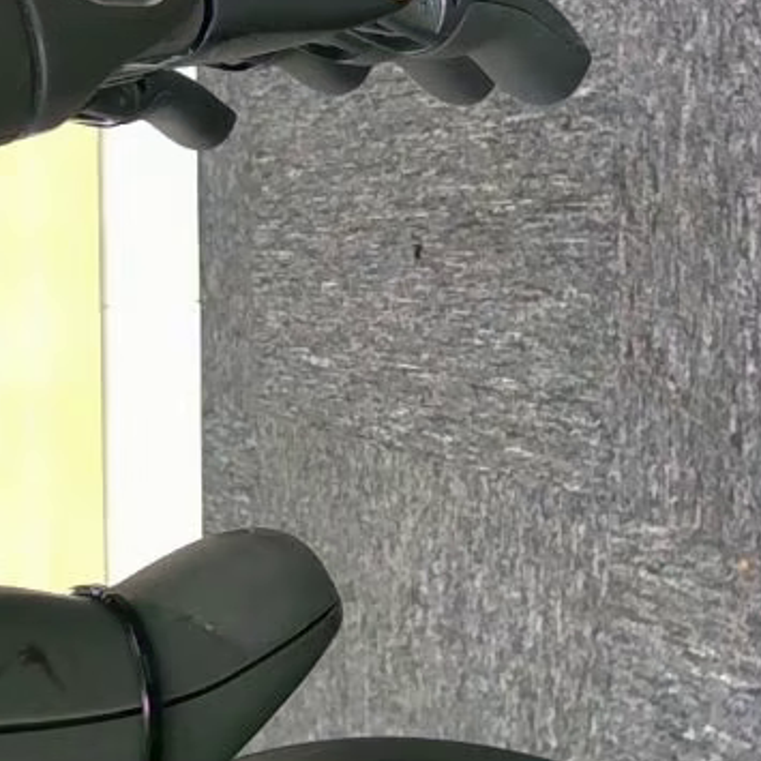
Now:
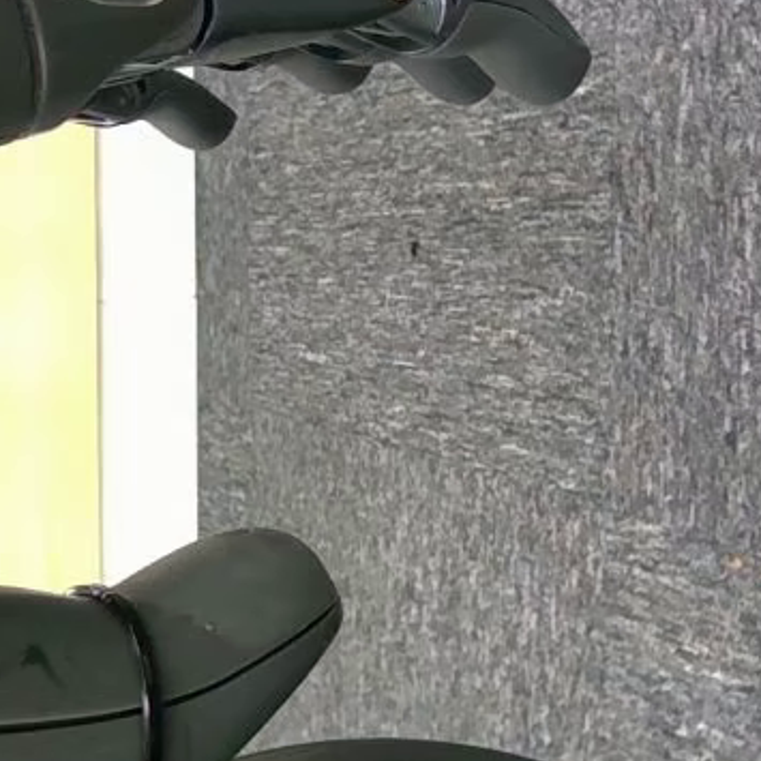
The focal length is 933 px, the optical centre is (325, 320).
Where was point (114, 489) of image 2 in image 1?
[119, 494]
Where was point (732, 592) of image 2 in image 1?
[738, 594]
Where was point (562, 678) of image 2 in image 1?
[568, 681]
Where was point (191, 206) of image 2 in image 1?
[194, 210]
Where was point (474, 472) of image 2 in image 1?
[479, 475]
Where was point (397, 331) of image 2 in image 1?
[401, 334]
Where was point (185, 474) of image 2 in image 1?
[189, 479]
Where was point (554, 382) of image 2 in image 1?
[558, 384]
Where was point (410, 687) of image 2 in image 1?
[415, 691]
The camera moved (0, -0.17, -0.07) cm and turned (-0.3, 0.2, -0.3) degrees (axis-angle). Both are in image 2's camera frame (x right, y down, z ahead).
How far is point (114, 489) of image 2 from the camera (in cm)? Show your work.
Same point in image 1: (119, 494)
Lens distortion: small
Without the rotation = (119, 494) rotated by (0.3, -0.2, 0.3) degrees = (115, 488)
Parallax in x = 115 - 114 = 1 px, too small to triangulate
Depth by eye ~ 136.1 cm
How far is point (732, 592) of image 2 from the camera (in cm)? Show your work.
Same point in image 1: (738, 594)
Lens distortion: small
Without the rotation = (738, 594) rotated by (0.3, -0.2, 0.3) degrees = (732, 590)
Parallax in y = 590 - 592 = -2 px, too small to triangulate
Depth by eye ~ 68.0 cm
